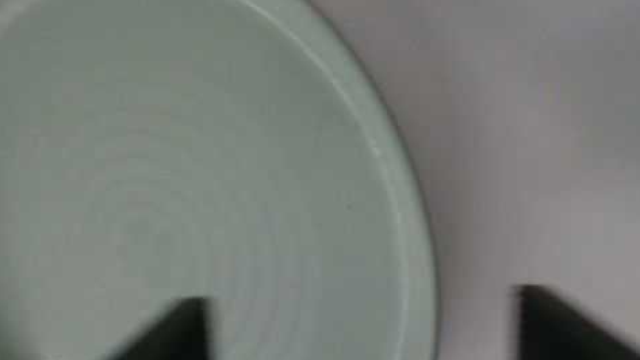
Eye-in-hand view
Give me the range from the camera to the spot at pixel x=187, y=150. Measure in cm. Use a full sentence. The distance from the camera to the spot at pixel x=187, y=150 comes out to 17.7 cm.
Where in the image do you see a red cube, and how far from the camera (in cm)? I can't spot any red cube.
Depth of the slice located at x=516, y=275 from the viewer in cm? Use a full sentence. I don't see a slice.
